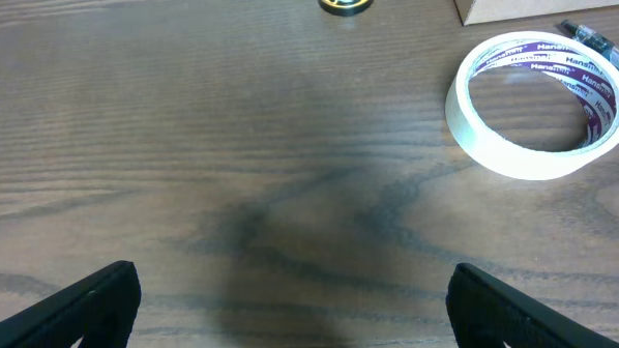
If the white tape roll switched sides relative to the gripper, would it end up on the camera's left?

yes

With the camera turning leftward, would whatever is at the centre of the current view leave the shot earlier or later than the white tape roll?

later

